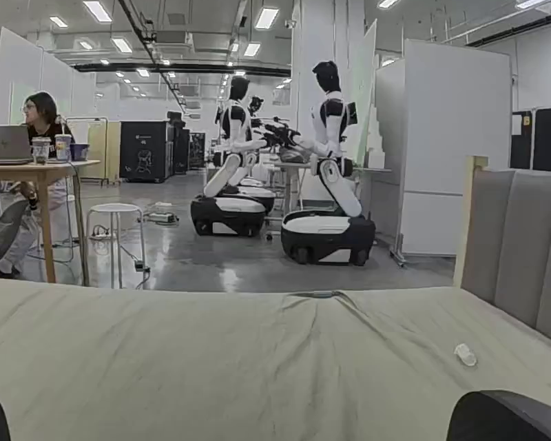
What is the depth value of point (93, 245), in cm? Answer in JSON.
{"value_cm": 297.4}
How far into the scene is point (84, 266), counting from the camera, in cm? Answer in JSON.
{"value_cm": 220.0}
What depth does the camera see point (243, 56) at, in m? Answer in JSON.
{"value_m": 7.915}
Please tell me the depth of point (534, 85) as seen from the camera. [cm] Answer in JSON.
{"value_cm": 616.4}
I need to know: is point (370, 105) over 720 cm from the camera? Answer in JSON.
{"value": false}
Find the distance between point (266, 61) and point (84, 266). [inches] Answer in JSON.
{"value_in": 273.6}
